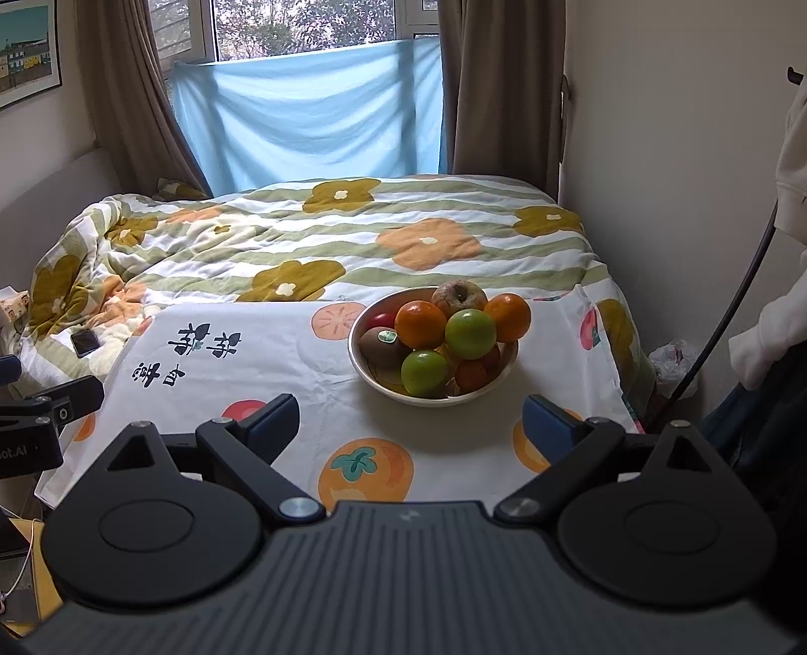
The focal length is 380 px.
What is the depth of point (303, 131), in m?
1.560
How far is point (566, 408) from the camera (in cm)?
38.8
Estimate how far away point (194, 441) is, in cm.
8.2
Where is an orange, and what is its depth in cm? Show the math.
Position in the image: (508, 310)
Endpoints: (500, 294), (519, 338)
Size in the image = √((519 − 500)² + (338 − 294)²) = 48 px
Physical size ≈ 5.5 cm
Distance from the camera = focal length × physical size ÷ size in the image = 380 × 5.5 ÷ 48 = 43.5 cm
